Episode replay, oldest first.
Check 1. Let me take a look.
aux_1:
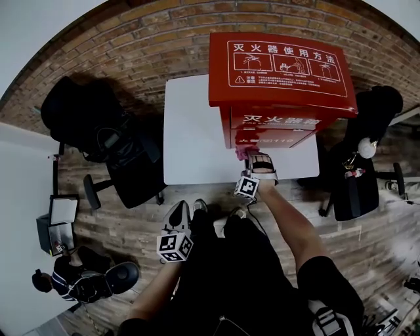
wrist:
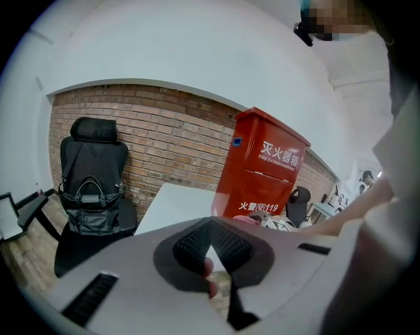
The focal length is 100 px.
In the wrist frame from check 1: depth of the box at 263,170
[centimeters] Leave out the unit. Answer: 35.5
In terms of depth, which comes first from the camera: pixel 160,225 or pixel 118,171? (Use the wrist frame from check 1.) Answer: pixel 160,225
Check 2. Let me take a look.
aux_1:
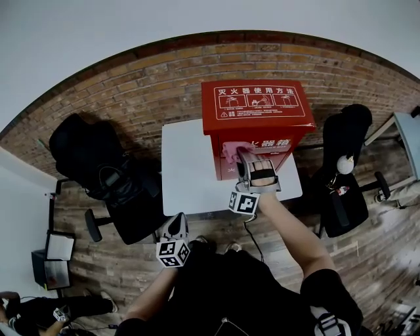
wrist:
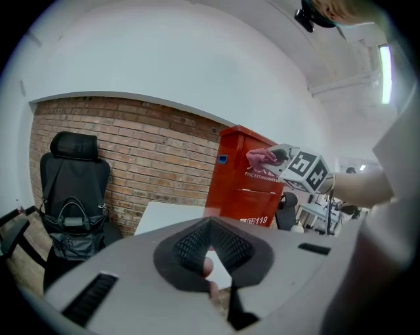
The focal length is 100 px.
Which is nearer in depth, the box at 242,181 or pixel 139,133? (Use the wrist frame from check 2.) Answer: box at 242,181
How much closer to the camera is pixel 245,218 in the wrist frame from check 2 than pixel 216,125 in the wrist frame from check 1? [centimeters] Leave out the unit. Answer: 33.7
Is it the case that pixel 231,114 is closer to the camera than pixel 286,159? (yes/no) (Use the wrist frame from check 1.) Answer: No
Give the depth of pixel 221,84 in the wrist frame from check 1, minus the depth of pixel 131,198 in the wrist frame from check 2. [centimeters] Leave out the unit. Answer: -10.4
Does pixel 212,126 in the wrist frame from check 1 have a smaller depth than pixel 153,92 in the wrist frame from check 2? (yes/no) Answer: No
